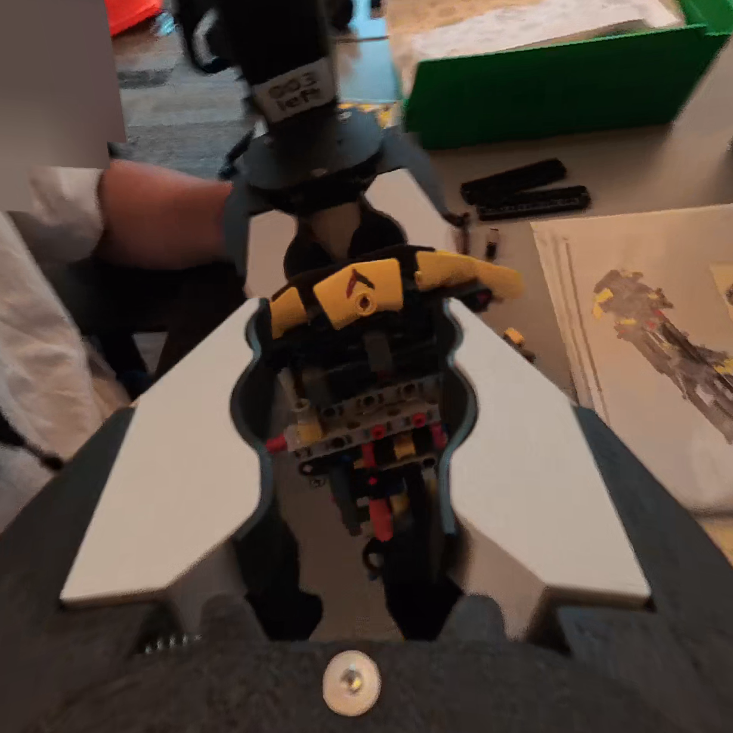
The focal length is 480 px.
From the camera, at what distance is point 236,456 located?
0.082m

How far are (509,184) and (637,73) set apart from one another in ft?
0.478

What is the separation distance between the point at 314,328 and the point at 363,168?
11.0 cm

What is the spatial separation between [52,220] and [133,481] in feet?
1.300

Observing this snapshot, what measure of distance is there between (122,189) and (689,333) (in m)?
0.481

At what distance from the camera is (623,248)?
0.424m

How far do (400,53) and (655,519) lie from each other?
1.837 ft

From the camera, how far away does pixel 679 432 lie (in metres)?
0.330

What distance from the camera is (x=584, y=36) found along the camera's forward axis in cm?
43.1

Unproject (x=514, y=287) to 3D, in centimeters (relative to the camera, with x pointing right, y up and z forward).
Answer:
(5.5, 3.0, 18.0)

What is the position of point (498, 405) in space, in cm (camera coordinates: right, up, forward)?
(2.5, -0.7, 9.3)

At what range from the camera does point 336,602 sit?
1.022 ft

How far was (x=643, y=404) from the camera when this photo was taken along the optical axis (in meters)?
0.345

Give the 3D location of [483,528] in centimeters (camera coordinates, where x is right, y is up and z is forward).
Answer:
(1.7, -2.3, 7.1)

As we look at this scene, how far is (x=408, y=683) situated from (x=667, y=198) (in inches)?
20.48

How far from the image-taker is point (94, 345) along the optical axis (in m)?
0.521

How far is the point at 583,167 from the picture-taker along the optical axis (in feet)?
1.573

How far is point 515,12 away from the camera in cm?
48.8
